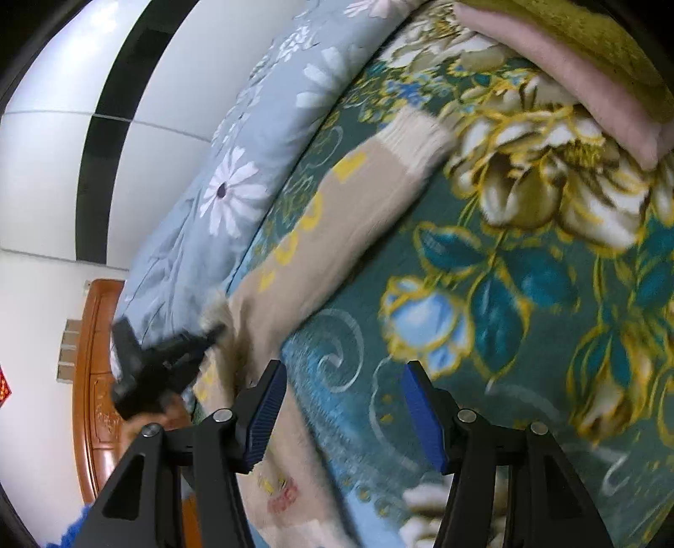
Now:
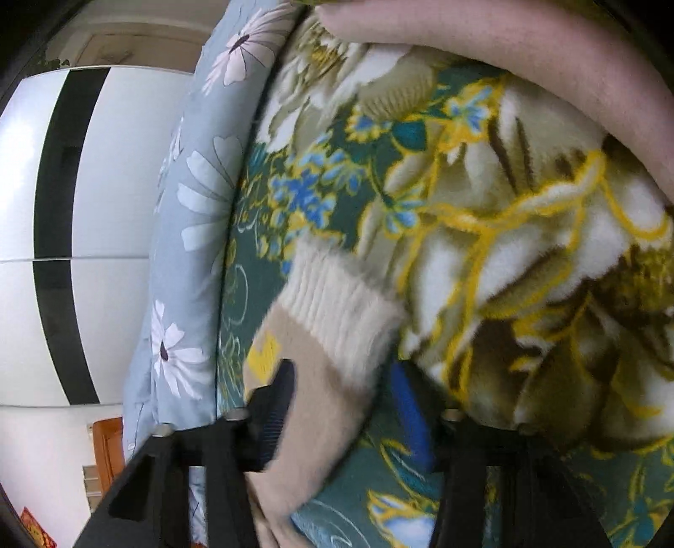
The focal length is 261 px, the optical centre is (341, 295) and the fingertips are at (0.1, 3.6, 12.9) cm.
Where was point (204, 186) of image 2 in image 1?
[330, 71]
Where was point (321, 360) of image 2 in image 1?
[394, 163]
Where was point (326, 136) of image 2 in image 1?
[434, 68]
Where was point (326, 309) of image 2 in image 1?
[410, 137]
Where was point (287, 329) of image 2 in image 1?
[376, 149]
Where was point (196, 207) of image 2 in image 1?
[319, 81]
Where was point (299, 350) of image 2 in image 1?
[381, 158]
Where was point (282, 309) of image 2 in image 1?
[376, 140]
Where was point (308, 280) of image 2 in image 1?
[401, 126]
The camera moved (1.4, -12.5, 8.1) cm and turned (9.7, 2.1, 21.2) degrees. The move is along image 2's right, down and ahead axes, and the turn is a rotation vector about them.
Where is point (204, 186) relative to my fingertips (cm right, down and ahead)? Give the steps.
Match in image 1: (330, 71)
Lens distortion: too large to triangulate
Depth ≈ 22.0 cm
Right of the camera ≈ -13.8 cm
Down from the camera ≈ -10.9 cm
From the fingertips = (right, down, depth) - fingertips = (-13.8, -10.9, 22.0) - (0.1, 3.6, 12.9) = (-13.9, -14.5, 9.1) cm
Between the fingers? no
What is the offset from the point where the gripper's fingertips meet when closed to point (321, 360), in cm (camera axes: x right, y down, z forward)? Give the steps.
Match in image 1: (394, 163)
Lens distortion: too large to triangulate
Depth ≈ 14.4 cm
Right of the camera = (x - centre x) × depth / focal length = (321 - 341) × 14.4 / 261 = -1.1 cm
Down from the camera = (y - centre y) × depth / focal length = (360 - 295) × 14.4 / 261 = 3.6 cm
From the fingertips = (right, down, depth) - fingertips = (-1.1, 3.6, 14.4) - (0.1, 3.6, 12.9) = (-1.2, 0.0, 1.5) cm
Between the fingers? maybe
